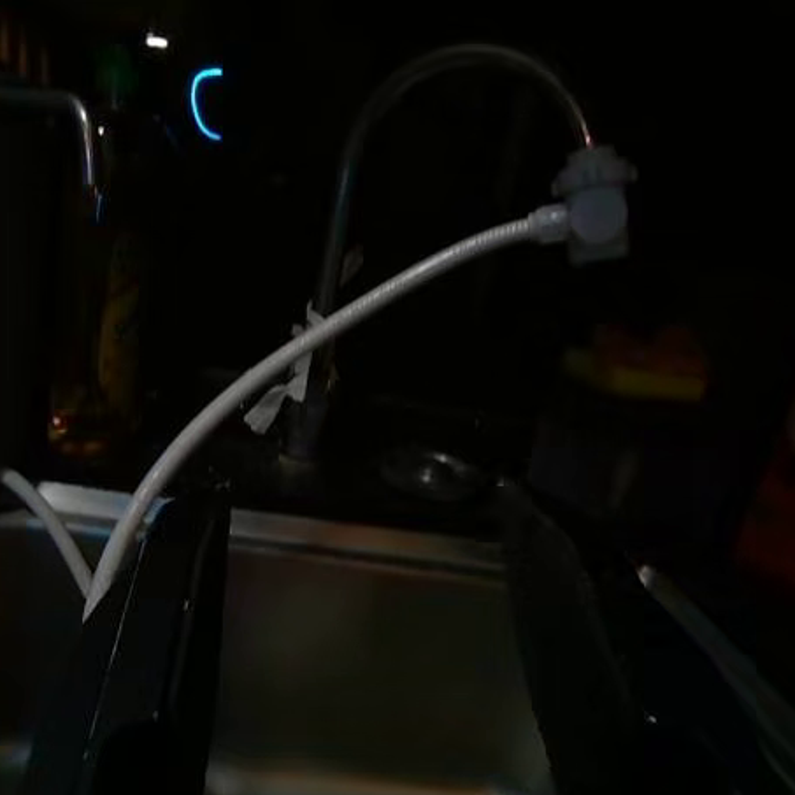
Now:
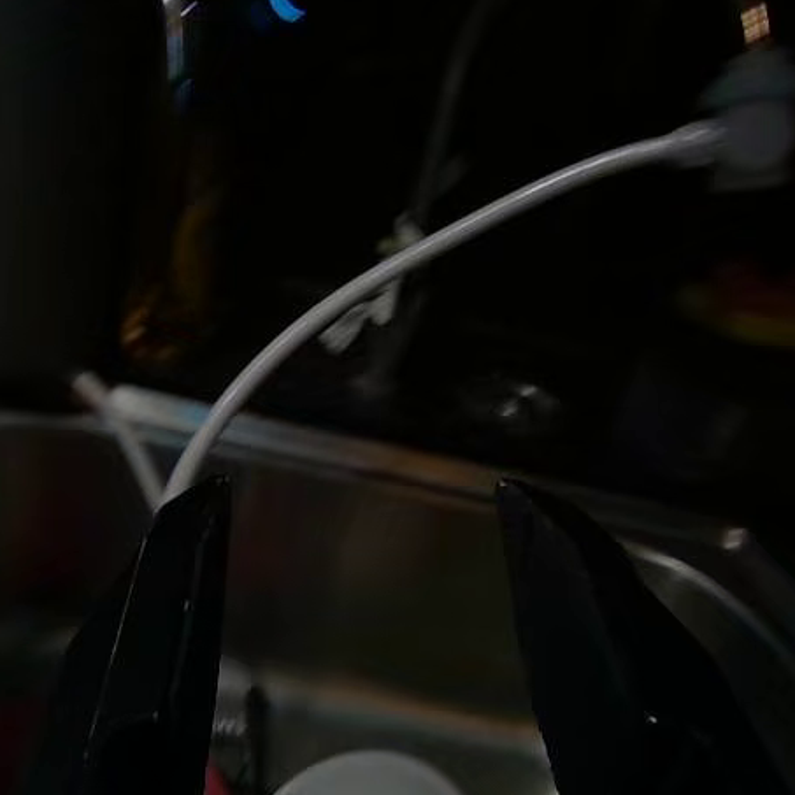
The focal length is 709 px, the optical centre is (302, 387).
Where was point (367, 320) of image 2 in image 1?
[285, 399]
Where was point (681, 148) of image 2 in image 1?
[539, 228]
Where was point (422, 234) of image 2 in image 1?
[326, 315]
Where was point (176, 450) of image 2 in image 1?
[103, 537]
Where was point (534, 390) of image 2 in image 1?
[448, 457]
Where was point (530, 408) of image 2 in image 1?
[447, 472]
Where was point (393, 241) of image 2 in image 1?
[303, 326]
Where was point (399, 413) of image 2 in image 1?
[323, 487]
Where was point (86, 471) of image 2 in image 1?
[16, 569]
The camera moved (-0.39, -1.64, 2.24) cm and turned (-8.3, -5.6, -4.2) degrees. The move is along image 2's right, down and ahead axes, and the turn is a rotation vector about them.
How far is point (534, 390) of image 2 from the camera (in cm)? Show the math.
Match in image 1: (448, 457)
Lens distortion: small
With the camera's turn undone = (448, 457) rotated by (8.3, 5.6, 4.2) degrees = (519, 368)
Shift in y = 368 - 390 = -22 px
Pixels from centre = 368 - 387 = -19 px
Depth = (focal length * move down - pixels from centre * move ahead) / shift = (709 * (-1.64) - (-19) * 2.24) / (-22) = (-1162.76 - (-42.56)) / (-22) = -1120.2 / (-22) = 50.9 cm
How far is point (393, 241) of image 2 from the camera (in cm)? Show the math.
Match in image 1: (303, 326)
Lens distortion: small
With the camera's turn undone = (303, 326) rotated by (8.3, 5.6, 4.2) degrees = (382, 223)
Shift in y = 223 - 241 = -18 px
Pixels from centre = 223 - 387 = -164 px
Depth = (focal length * move down - pixels from centre * move ahead) / shift = (709 * (-1.64) - (-164) * 2.24) / (-18) = (-1162.76 - (-367.36)) / (-18) = -795.4 / (-18) = 44.2 cm
